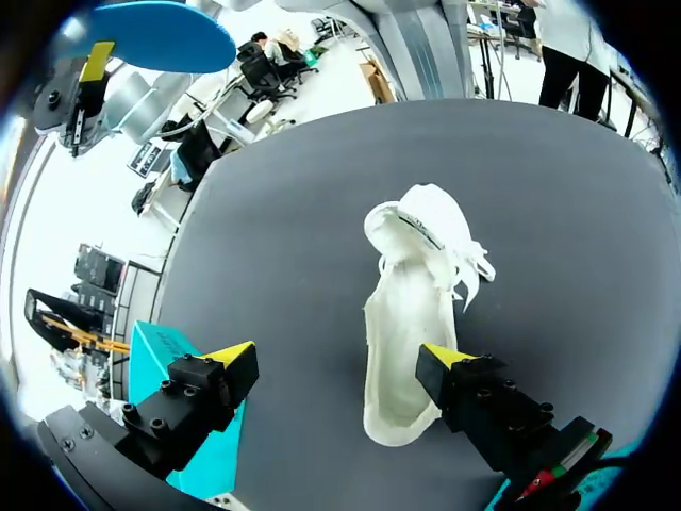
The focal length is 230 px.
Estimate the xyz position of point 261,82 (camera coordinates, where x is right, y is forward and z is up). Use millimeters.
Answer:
(-1049, 2203, 2420)

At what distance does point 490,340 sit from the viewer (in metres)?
0.20

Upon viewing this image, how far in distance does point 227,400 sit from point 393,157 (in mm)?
405

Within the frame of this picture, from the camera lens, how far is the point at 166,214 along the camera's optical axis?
190.7 cm

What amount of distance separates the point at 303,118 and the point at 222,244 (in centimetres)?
229.2

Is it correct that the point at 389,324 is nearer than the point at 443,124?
Yes

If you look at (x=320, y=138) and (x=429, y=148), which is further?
(x=320, y=138)

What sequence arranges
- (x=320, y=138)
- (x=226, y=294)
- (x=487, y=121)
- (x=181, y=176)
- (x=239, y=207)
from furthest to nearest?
1. (x=181, y=176)
2. (x=239, y=207)
3. (x=320, y=138)
4. (x=226, y=294)
5. (x=487, y=121)

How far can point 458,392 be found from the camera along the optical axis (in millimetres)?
62

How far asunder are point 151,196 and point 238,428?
95.92 inches

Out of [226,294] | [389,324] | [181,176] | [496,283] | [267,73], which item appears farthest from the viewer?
[267,73]

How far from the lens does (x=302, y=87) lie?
268.8 centimetres

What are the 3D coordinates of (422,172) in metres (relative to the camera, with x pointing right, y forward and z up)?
(0.135, 0.324, 0.141)

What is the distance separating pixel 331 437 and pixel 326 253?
0.910ft

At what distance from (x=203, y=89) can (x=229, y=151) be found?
1.20 metres

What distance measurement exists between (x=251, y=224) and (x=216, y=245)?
0.14m

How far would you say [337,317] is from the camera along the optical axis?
0.30m

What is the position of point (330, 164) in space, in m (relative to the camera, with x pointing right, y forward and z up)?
(-0.017, 0.427, 0.196)

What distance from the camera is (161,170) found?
1.97 meters

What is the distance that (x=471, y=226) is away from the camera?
261 mm

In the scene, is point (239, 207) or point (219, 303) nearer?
point (219, 303)

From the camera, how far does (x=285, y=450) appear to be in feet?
0.84

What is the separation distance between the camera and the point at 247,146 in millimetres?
678
